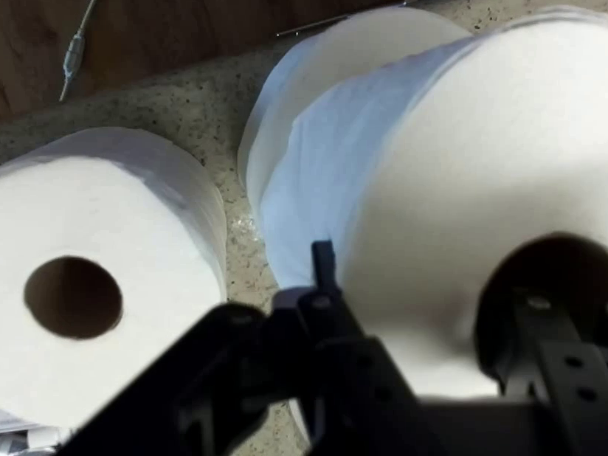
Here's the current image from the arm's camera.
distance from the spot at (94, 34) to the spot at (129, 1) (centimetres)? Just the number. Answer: 10.2
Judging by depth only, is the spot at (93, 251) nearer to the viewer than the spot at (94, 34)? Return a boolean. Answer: True
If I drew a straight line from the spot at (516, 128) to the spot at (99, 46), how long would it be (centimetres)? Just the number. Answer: 116.1
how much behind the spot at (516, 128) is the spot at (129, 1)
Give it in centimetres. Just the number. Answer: 97.4
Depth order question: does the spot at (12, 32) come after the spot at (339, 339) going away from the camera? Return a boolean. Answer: True
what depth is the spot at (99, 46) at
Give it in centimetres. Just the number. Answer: 112.0
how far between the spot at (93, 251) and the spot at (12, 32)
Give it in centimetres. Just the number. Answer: 107.5
